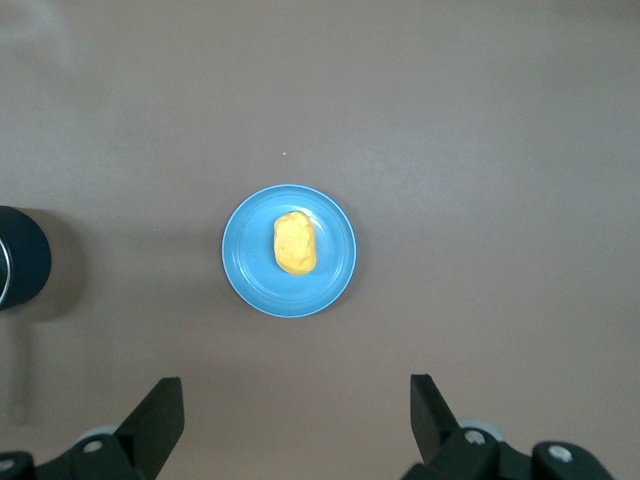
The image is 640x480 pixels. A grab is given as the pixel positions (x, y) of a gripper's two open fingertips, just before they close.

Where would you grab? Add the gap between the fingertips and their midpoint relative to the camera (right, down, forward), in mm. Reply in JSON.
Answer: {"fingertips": [[270, 243], [322, 241]], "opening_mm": 76, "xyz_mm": [-38, 1, 566]}

